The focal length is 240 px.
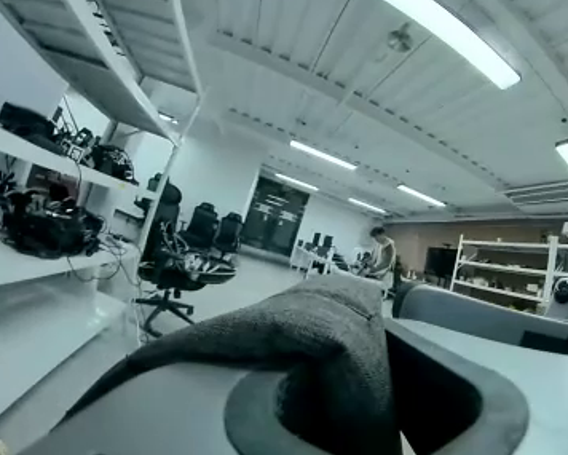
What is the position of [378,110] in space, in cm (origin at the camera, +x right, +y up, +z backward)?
(110.8, 146.0, -260.5)

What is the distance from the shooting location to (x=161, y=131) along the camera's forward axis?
4.961ft

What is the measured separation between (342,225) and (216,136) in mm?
3302

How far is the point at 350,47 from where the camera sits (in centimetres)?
186.6

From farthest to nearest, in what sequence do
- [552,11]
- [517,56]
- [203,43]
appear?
[203,43]
[517,56]
[552,11]

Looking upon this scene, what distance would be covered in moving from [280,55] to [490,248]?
4895 mm

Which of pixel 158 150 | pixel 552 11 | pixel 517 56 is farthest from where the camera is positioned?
pixel 158 150

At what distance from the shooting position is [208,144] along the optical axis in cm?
494.1

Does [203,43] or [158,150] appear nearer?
[203,43]

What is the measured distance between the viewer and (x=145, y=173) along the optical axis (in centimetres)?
498.8

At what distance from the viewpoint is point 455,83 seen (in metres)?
1.641

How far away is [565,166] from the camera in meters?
1.666

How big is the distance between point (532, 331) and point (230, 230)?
538.4 cm

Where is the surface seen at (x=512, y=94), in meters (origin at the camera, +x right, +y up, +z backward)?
(2.023, 1.242, -1.340)

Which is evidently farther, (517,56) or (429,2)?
(517,56)

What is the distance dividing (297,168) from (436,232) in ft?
11.726

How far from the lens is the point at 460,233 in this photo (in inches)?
169.98

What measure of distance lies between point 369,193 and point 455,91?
127.64 inches

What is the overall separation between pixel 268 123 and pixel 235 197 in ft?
5.452

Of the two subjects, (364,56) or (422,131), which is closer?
(364,56)

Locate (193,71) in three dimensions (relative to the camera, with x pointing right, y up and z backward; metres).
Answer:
(-0.655, 0.995, -1.459)

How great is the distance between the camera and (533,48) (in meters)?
0.764

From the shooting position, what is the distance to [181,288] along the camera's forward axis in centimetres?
205.0
